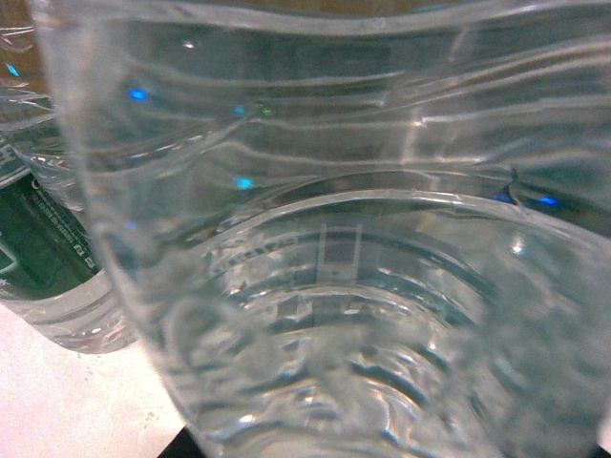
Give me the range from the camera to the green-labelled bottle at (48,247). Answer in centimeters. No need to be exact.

It's roughly 14 cm from the lens.

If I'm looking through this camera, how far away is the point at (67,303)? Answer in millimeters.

Close to 166 mm.

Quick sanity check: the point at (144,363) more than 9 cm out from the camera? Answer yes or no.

yes

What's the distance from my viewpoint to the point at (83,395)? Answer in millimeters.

About 194 mm.

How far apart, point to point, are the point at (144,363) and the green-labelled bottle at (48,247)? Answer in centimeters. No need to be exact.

9 cm

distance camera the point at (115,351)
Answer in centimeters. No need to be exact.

That's 21 cm.

